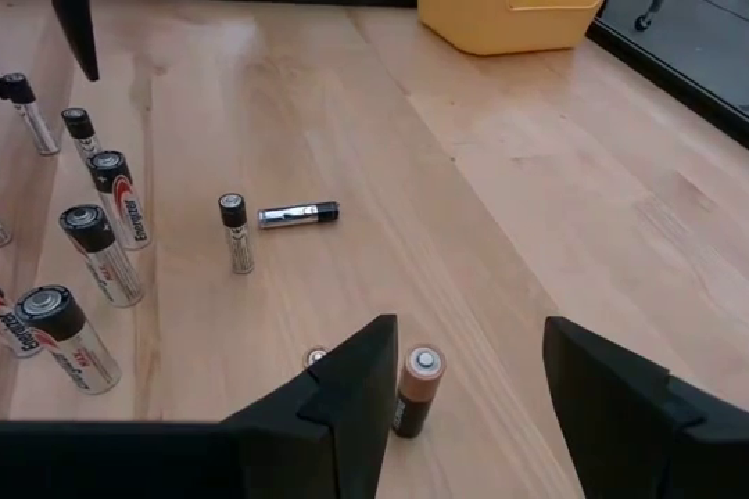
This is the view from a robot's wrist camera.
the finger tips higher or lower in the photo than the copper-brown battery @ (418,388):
higher
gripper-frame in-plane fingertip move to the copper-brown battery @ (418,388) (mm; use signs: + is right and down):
-15, 39
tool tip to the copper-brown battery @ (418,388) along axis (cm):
2.9
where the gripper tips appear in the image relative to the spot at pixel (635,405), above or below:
above
